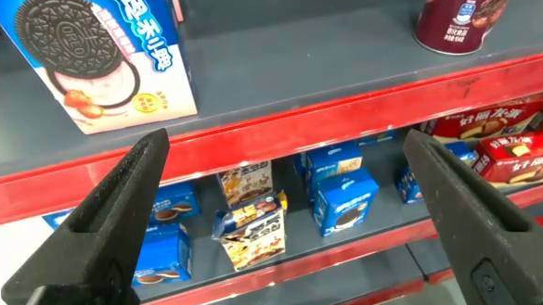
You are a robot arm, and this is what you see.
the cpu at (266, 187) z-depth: Cpu not visible
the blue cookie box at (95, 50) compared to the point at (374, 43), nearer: The blue cookie box at (95, 50)
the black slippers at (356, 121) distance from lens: Black slippers not visible
